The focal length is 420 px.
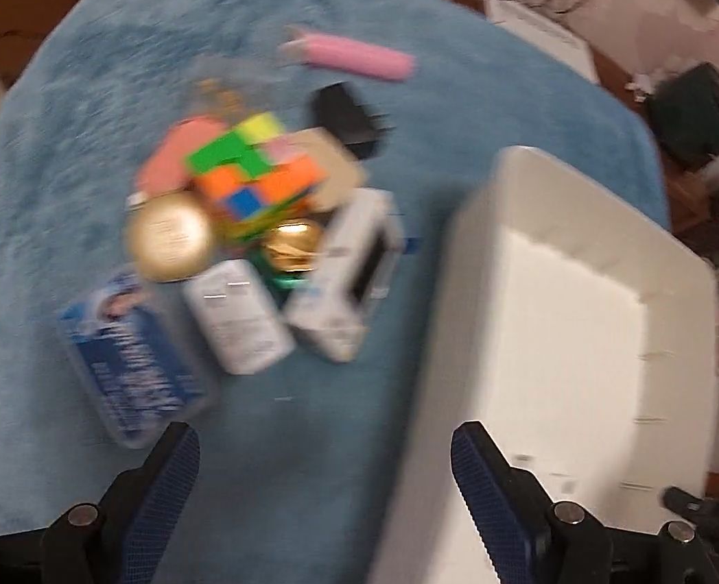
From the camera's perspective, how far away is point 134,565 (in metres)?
0.059

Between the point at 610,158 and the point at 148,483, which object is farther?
the point at 610,158

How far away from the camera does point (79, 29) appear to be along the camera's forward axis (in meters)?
0.281

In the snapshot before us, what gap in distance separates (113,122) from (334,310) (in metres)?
0.231

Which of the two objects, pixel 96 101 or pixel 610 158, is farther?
pixel 610 158

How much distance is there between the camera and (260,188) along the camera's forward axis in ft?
0.764

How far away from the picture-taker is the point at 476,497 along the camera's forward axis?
0.090 m

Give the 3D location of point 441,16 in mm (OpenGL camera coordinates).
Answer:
(99, 312, -397)

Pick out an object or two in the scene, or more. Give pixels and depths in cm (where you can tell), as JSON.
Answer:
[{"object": "dark green bag", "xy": [696, 114]}, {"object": "blue plush cover", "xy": [44, 271], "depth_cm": 23.3}]

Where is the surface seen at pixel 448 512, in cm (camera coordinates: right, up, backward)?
(4.4, -10.2, -17.5)

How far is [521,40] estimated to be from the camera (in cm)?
42.6

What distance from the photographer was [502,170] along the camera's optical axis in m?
0.245

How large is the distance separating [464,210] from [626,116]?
0.378m

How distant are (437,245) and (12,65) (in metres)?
1.331

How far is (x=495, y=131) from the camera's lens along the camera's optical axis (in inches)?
14.44

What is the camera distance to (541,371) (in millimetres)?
314

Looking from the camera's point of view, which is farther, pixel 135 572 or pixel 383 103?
pixel 383 103

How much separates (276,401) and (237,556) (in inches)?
4.30
